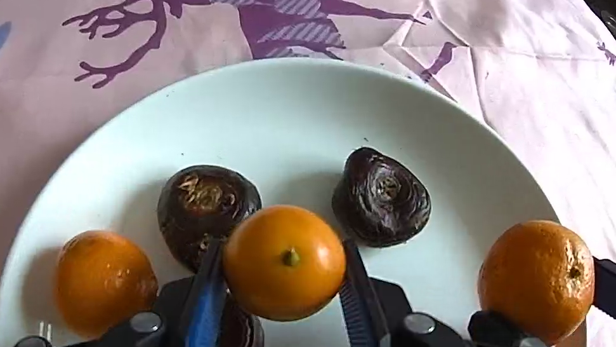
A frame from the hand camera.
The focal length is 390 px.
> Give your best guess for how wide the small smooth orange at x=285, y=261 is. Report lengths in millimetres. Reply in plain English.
The estimated width of the small smooth orange at x=285, y=261 is 32 mm.
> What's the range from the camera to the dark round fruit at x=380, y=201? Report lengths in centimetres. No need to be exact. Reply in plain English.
The depth of the dark round fruit at x=380, y=201 is 16 cm.
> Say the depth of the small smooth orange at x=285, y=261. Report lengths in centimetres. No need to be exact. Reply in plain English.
The distance between the lens and the small smooth orange at x=285, y=261 is 9 cm.
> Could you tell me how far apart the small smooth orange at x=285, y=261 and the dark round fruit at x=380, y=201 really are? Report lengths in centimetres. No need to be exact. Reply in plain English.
The real-world distance between the small smooth orange at x=285, y=261 and the dark round fruit at x=380, y=201 is approximately 7 cm.
